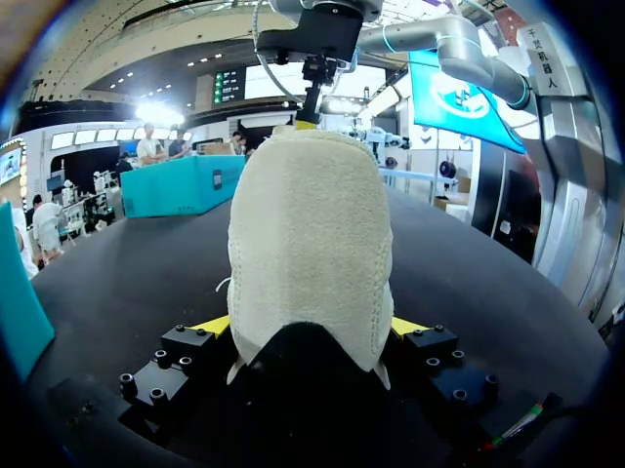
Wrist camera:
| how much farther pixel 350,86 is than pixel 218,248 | 435 cm |
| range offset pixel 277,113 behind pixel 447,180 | 305 cm |
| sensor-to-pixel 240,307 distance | 7 cm |
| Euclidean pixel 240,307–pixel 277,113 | 645 cm |
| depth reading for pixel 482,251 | 26 cm |
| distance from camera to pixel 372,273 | 6 cm |
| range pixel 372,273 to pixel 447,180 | 288 cm |
